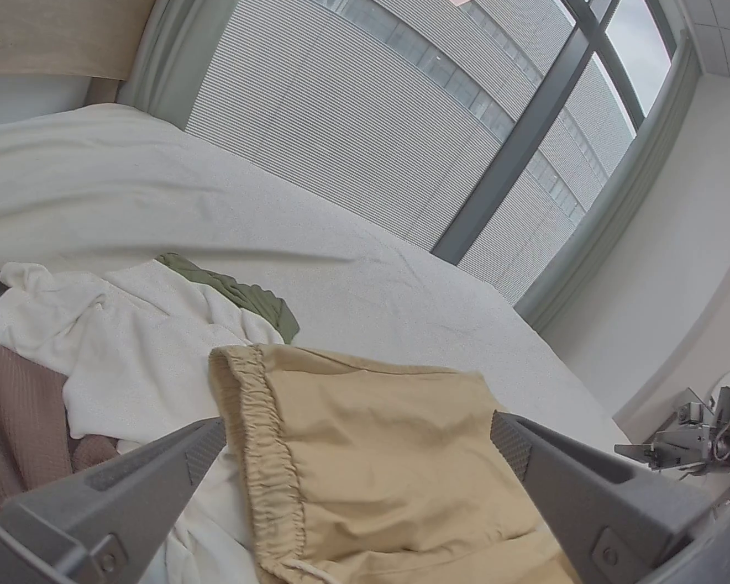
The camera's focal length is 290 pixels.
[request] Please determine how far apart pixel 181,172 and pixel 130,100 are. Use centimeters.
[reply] Somewhere around 56.8 cm.
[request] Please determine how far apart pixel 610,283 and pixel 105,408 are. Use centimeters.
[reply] Somewhere around 236.6 cm.
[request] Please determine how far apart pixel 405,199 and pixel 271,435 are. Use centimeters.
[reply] Somewhere around 130.5 cm.
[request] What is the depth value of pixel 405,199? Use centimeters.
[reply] It's roughly 131.7 cm from the lens.
